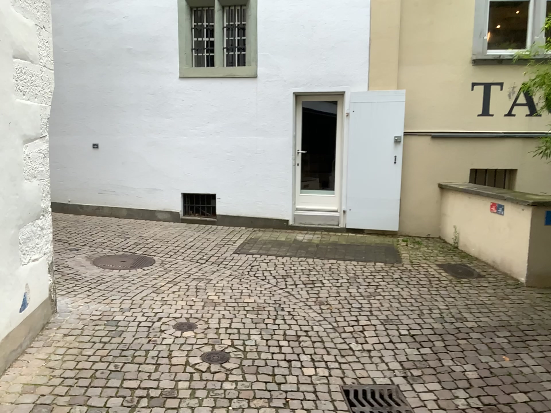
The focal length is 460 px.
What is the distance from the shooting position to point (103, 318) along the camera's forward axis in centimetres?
385

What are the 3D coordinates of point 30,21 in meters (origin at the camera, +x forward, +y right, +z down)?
(3.33, -1.75, -1.34)

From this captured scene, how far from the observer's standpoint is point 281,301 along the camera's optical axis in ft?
14.8

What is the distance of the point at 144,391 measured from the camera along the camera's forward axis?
2.80 meters

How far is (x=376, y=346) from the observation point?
3.57m

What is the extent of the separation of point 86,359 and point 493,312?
138 inches

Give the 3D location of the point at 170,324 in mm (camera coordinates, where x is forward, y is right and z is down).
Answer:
(3803, -836, 979)

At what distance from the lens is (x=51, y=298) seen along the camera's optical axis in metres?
3.89

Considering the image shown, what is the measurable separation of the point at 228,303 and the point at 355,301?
4.12ft

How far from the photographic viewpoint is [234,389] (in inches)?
113

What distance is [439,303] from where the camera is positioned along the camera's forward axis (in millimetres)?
4477

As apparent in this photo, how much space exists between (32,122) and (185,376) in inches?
83.6

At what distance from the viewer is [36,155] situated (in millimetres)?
3430

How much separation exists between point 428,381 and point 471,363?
0.45 metres

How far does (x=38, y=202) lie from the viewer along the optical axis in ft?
11.6

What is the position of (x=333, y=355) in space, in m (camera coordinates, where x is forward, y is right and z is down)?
(3.42, 0.47, 1.10)
